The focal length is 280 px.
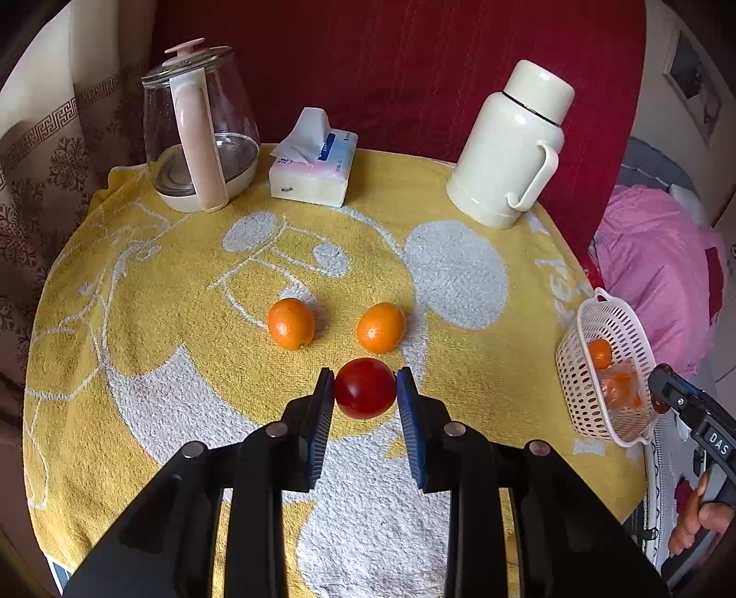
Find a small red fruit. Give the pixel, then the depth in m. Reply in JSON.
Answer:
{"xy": [365, 388], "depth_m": 0.119}

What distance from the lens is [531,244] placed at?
372 mm

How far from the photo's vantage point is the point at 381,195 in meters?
0.36

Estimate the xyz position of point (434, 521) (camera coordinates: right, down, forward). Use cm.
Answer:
(5.5, 17.1, 16.8)

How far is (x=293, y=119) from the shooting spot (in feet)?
2.18

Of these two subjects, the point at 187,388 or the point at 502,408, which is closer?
the point at 187,388

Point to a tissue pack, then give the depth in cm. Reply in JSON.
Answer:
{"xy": [315, 166], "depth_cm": 29.2}

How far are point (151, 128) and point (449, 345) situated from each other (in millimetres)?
398

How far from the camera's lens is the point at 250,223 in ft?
0.96

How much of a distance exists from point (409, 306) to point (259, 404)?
0.534ft

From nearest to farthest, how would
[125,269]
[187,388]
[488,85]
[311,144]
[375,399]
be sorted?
1. [375,399]
2. [187,388]
3. [125,269]
4. [311,144]
5. [488,85]

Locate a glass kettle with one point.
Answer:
[203,134]

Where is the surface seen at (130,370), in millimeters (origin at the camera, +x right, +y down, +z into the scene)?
(-207, 59, 181)

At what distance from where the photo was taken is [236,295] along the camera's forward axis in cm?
24.1

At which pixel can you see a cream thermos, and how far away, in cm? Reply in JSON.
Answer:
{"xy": [511, 147], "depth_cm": 27.2}

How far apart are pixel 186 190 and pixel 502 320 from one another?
1.268 ft

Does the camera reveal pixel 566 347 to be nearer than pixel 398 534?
No

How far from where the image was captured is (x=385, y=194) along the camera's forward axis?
36.1 cm

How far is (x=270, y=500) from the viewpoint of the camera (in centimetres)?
5.2

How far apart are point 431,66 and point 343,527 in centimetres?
93.6

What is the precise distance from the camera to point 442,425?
0.269 feet
